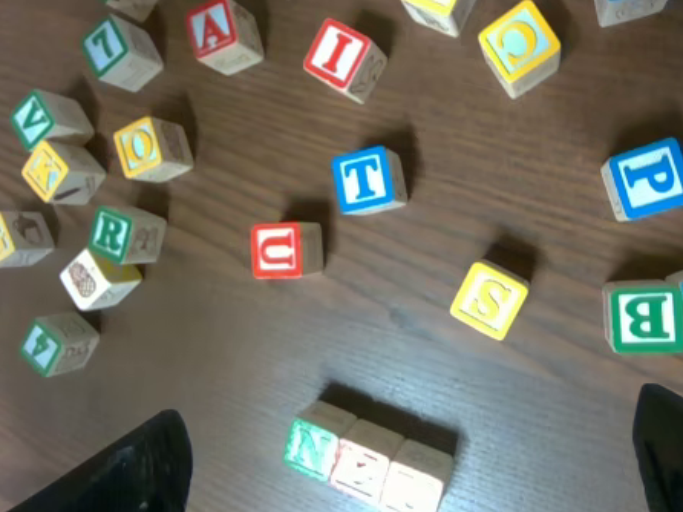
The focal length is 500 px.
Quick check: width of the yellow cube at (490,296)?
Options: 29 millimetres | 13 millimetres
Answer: 29 millimetres
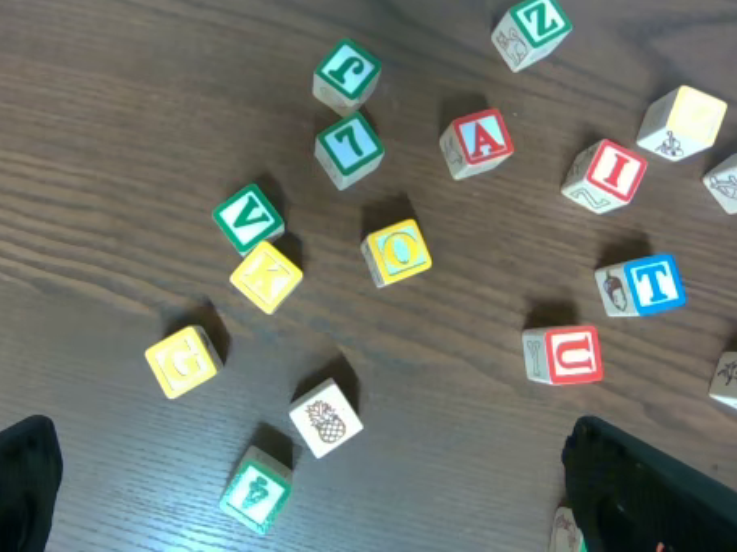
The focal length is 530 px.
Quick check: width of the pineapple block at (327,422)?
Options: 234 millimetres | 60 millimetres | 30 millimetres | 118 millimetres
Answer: 30 millimetres
